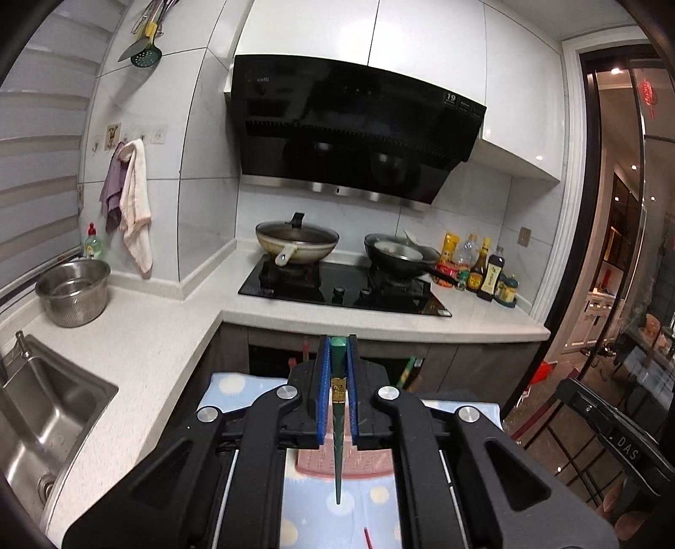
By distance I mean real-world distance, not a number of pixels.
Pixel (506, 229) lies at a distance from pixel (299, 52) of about 1355 millimetres.
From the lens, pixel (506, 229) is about 1261 millimetres away.
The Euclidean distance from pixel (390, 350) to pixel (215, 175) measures 862 millimetres.
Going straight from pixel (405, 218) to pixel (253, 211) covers 750 millimetres.
